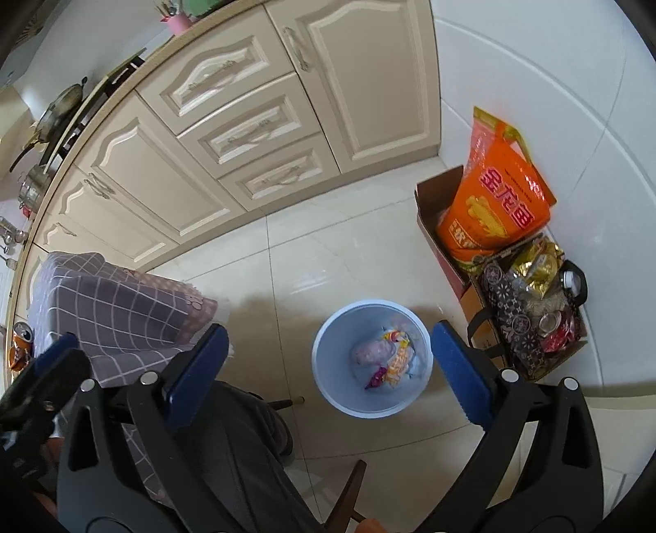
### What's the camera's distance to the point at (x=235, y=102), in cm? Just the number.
57.5

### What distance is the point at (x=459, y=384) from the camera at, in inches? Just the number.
3.1

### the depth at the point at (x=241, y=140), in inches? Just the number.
27.4

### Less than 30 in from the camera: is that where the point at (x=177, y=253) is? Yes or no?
No.

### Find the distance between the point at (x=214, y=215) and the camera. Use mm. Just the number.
958

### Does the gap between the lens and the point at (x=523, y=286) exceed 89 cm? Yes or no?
No.

